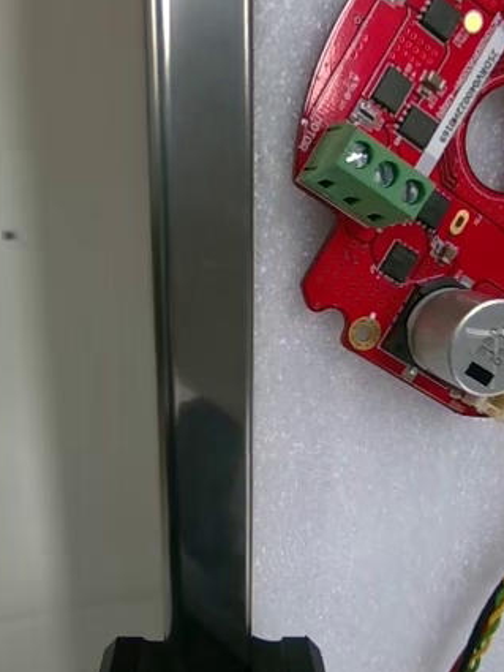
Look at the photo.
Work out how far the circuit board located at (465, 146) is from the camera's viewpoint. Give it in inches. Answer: ~5.4 inches
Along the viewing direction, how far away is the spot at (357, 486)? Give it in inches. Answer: ~6.1 inches
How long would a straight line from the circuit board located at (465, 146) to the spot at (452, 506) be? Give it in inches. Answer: ~3.6 inches
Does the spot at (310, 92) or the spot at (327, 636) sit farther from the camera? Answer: the spot at (327, 636)
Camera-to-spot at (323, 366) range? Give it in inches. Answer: ~5.6 inches
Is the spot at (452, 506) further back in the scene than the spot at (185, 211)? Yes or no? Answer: yes
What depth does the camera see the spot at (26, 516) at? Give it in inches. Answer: ~5.1 inches
